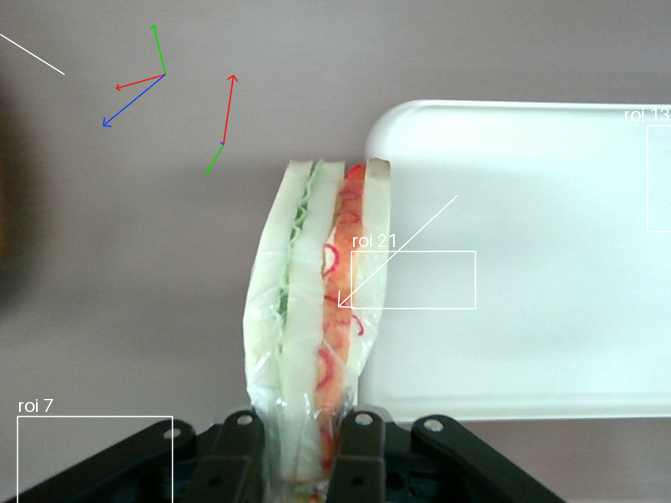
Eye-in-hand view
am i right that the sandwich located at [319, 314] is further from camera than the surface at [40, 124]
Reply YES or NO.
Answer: NO
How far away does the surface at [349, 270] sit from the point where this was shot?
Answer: about 0.133 m
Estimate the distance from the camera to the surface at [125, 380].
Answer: about 0.340 m
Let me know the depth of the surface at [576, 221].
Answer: about 0.308 m
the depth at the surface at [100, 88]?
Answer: about 0.264 m
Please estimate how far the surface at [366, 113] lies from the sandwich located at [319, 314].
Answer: about 0.192 m
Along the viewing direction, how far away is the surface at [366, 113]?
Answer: about 0.277 m
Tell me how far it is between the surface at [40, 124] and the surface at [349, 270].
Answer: about 0.262 m
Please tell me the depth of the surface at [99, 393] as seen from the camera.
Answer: about 0.344 m
